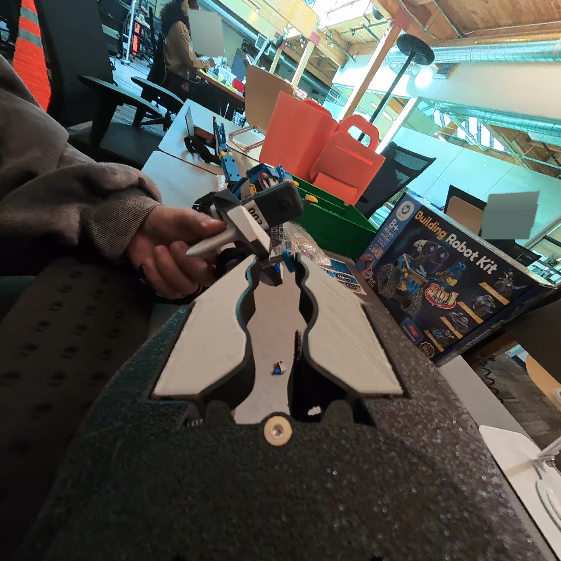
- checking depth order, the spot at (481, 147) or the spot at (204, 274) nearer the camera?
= spot at (204, 274)
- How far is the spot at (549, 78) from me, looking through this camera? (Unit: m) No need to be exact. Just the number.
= 3.1
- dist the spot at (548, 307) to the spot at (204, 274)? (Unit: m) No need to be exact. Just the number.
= 0.5
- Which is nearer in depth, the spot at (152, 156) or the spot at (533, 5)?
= spot at (152, 156)
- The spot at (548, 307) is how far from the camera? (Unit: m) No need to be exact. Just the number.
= 0.4
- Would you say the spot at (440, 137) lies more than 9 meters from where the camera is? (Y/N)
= N
